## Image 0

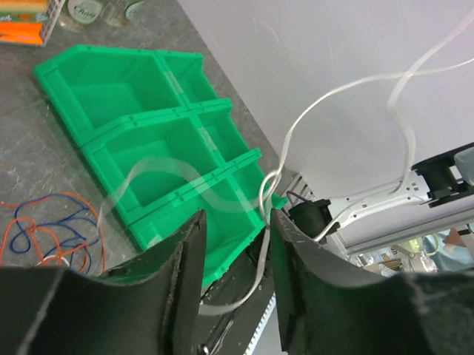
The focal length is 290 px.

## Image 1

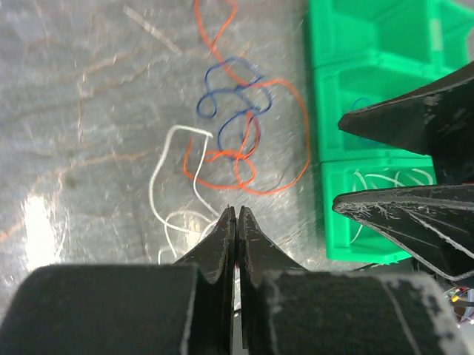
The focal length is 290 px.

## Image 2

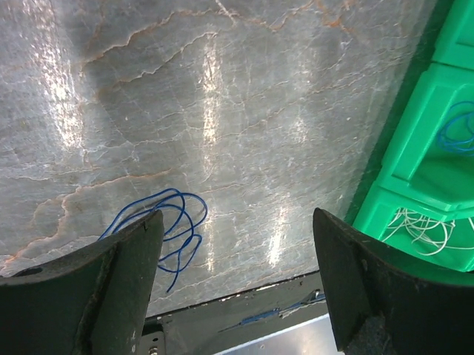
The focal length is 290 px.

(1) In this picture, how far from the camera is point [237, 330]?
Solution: About 0.392 m
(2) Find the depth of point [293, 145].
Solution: About 0.263 m
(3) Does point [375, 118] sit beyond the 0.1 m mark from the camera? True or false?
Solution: True
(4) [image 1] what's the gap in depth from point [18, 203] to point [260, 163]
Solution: About 0.110 m
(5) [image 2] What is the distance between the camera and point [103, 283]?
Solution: About 0.084 m
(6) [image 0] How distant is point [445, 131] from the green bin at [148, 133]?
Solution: About 0.682 m
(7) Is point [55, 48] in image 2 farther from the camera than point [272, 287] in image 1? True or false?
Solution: True
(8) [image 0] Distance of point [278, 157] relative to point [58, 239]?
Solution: About 0.618 m
